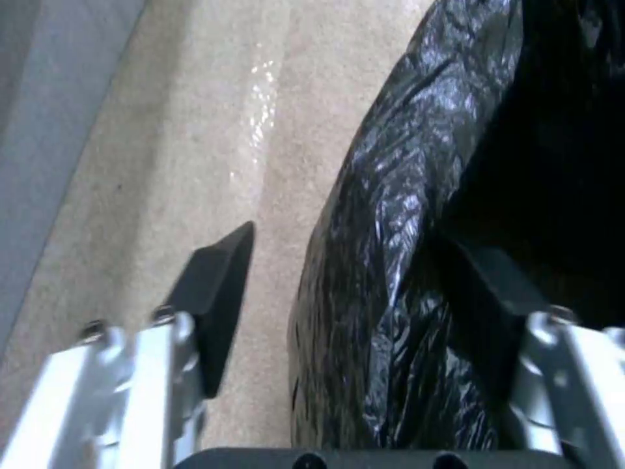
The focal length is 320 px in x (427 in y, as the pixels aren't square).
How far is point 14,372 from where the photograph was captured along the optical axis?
1.108 ft

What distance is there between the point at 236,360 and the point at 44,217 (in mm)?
259

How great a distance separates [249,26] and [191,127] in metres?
0.148

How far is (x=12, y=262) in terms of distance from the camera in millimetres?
335

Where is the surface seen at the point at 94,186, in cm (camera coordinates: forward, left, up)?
(39.6, 27.7, 4.7)

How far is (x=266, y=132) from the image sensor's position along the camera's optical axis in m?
0.416

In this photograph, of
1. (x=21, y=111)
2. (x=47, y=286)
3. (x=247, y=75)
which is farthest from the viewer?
(x=247, y=75)

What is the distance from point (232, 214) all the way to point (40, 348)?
233 millimetres

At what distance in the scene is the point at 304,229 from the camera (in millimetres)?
380

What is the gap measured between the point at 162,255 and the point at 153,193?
65mm

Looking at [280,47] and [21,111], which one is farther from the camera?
[280,47]

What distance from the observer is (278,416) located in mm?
327

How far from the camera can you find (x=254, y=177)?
0.399 meters

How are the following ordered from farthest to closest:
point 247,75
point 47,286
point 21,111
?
point 247,75, point 47,286, point 21,111

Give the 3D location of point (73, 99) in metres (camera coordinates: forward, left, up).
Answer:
(0.379, 0.291, 0.123)

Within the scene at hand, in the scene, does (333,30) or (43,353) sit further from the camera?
(333,30)

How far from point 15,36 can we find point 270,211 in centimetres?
27.3

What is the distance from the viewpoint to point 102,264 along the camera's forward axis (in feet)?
1.214

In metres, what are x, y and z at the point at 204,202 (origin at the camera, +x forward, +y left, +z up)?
(0.390, 0.135, 0.031)

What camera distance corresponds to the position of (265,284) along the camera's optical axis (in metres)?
0.363

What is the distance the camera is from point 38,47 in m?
0.323

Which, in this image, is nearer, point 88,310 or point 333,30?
point 88,310

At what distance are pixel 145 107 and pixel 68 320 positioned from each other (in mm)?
220
